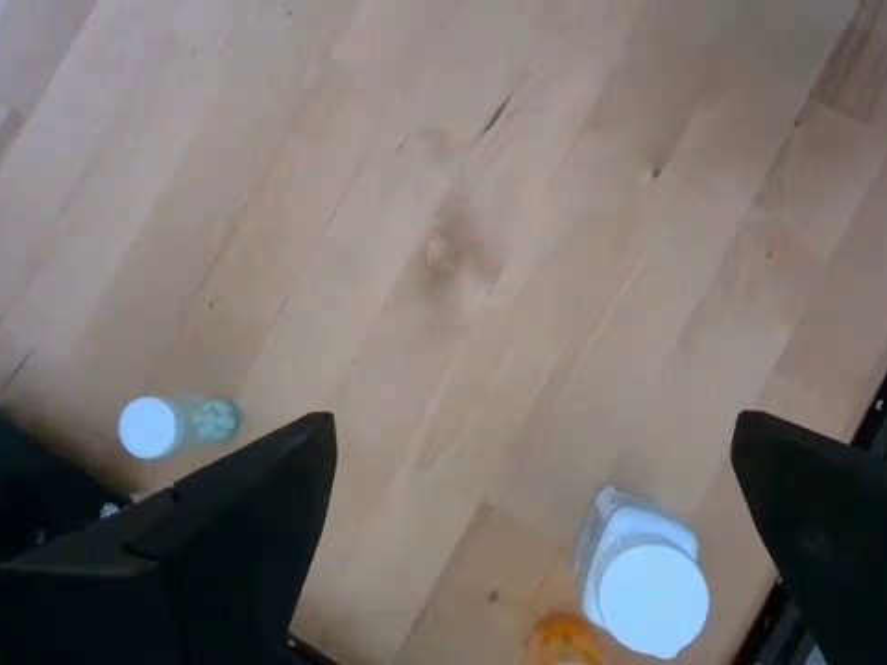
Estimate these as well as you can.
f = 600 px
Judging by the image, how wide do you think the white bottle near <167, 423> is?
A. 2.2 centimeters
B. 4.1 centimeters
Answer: A. 2.2 centimeters
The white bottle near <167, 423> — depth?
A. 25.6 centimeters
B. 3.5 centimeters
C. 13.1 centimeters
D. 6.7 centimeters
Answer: A. 25.6 centimeters
